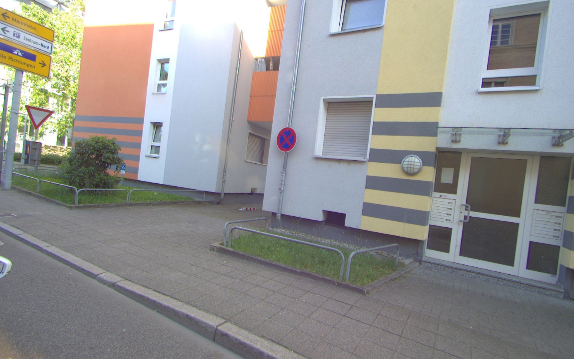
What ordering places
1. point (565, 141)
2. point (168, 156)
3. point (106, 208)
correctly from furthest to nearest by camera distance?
point (168, 156), point (106, 208), point (565, 141)

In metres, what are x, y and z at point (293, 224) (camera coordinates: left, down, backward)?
(-0.13, 0.89, -7.33)

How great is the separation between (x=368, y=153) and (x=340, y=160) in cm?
63

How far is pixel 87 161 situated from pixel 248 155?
6.76 metres

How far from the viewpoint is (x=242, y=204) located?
13676mm

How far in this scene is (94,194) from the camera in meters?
9.34

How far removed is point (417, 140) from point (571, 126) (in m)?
2.28

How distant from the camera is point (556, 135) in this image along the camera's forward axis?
15.8 feet

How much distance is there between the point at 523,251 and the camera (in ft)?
17.4

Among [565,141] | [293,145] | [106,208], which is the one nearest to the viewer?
[565,141]

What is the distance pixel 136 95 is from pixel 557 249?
15.7 m

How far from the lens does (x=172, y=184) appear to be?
12.9 m

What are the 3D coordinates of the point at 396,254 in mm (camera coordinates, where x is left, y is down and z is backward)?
(-2229, 1316, -6049)

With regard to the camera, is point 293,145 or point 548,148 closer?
point 548,148

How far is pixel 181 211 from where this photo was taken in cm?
946

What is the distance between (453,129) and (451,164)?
2.39 ft

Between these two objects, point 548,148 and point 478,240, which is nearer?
point 548,148

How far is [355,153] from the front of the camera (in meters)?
6.73

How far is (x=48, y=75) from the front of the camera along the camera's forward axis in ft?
32.9

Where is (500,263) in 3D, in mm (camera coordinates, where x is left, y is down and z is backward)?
(-3940, 1345, -5468)

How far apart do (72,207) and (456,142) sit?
930 centimetres

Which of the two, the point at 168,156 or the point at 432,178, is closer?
the point at 432,178

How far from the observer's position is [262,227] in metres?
8.34
